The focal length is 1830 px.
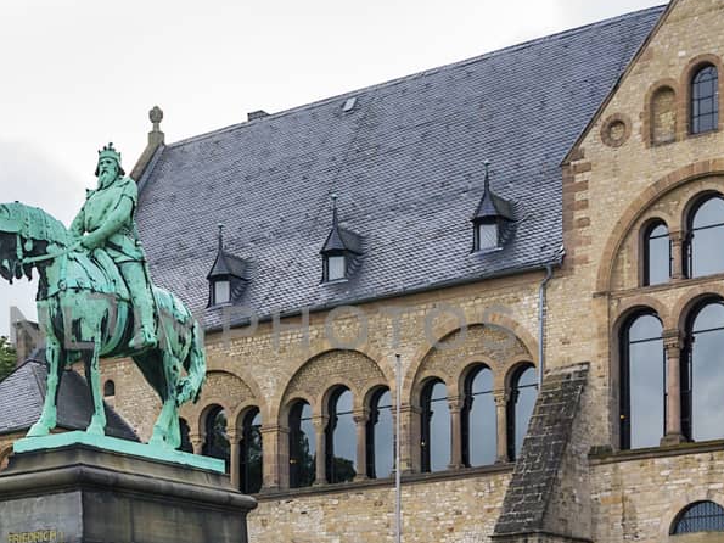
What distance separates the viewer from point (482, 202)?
153ft

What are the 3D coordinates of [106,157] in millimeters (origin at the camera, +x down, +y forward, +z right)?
(-1256, 20142, -2819)

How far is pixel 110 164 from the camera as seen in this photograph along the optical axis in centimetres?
2014

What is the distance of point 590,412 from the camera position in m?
42.9

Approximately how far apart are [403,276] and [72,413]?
35.4ft

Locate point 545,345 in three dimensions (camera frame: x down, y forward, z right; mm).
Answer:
(1774, 44426, 4392)

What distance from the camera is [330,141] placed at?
5539 centimetres

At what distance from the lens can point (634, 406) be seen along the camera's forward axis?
43021 mm

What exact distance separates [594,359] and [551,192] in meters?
5.35

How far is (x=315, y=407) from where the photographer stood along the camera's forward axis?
48862 mm

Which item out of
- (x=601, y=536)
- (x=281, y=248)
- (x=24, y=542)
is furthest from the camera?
(x=281, y=248)

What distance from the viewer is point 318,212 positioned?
52.8 metres

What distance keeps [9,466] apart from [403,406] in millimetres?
28529

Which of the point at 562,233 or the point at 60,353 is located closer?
the point at 60,353

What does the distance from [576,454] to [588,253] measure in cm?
488

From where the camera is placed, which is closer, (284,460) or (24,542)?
(24,542)

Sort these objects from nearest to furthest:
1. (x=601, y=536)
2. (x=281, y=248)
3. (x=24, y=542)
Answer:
(x=24, y=542) < (x=601, y=536) < (x=281, y=248)

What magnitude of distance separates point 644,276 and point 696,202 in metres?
2.08

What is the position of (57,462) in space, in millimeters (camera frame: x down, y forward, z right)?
(1901, 18113, -3034)

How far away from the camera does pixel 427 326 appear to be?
154 feet

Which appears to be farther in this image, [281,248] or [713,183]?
[281,248]

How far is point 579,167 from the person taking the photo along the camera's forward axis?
1741 inches

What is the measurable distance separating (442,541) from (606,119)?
435 inches
